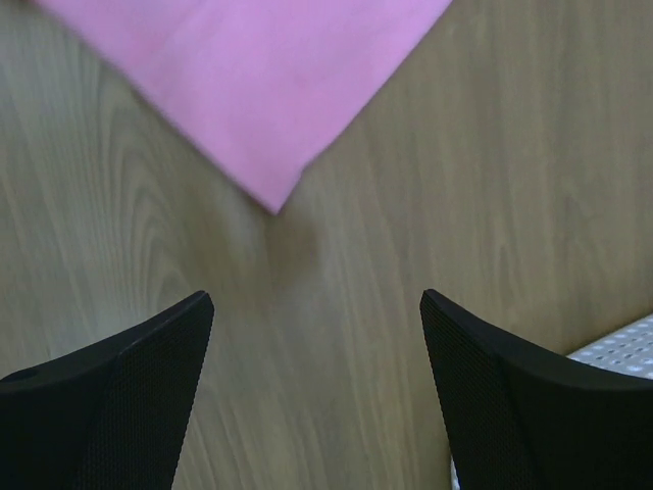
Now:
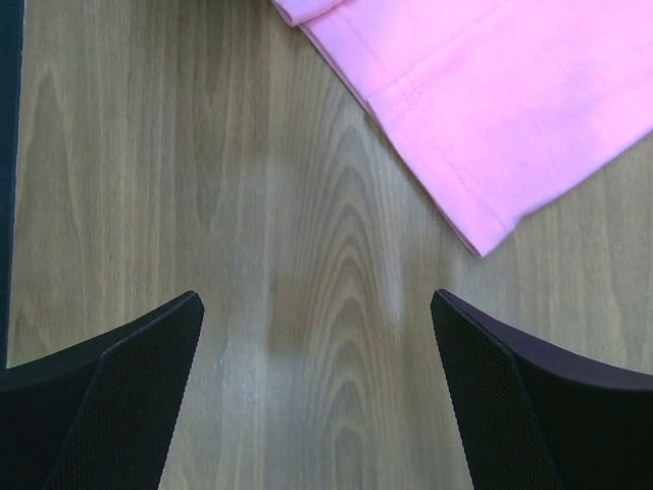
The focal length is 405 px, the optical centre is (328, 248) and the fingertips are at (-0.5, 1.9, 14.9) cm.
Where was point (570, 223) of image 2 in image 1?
[342, 165]
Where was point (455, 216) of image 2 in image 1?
[247, 181]
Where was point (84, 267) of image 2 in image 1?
out of view
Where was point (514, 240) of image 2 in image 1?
[301, 190]
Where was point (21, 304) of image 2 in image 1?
out of view
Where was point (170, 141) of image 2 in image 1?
out of view
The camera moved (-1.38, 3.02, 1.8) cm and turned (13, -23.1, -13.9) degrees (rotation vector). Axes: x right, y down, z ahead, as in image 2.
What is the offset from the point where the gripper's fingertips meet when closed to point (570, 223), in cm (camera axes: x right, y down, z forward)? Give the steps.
In image 1: (342, 165)
Lens distortion: small
With the camera's turn undone = (342, 165) rotated by (-13, 23.1, 13.9) degrees = (525, 282)
Disparity in y = 282 - 223 = 59 px
Pixels from centre = 282 - 248 = 34 px
Depth = (focal length * move down - pixels from centre * move ahead) / disparity = (405 * 3.02 - 34 * 1.8) / 59 = (1223.1 - 61.2) / 59 = 1161.9 / 59 = 19.7 cm
Right of the camera = (x - centre x) * depth / focal length = (570 - 328) * 19.7 / 405 = 11.8 cm
Down from the camera = (y - centre y) * depth / focal length = (223 - 248) * 19.7 / 405 = -1.2 cm
Offset = (right, down, depth) - fingertips = (11.8, -1.2, 19.7) - (-0.5, 1.9, 14.9) = (12.3, -3.1, 4.8) cm
Between the fingers? no
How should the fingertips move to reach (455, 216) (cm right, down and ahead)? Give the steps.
In image 1: (247, 181)
Lens distortion: small
With the camera's turn undone = (247, 181) rotated by (-13, 23.1, 13.9) degrees = (419, 276)
Disparity in y = 276 - 216 = 60 px
Pixels from centre = 276 - 248 = 28 px
Depth = (focal length * move down - pixels from centre * move ahead) / disparity = (405 * 3.02 - 28 * 1.8) / 60 = (1223.1 - 50.4) / 60 = 1172.7 / 60 = 19.5 cm
Right of the camera = (x - centre x) * depth / focal length = (455 - 328) * 19.5 / 405 = 6.1 cm
Down from the camera = (y - centre y) * depth / focal length = (216 - 248) * 19.5 / 405 = -1.5 cm
Offset = (right, down, depth) - fingertips = (6.1, -1.5, 19.5) - (-0.5, 1.9, 14.9) = (6.6, -3.4, 4.6) cm
Between the fingers? no
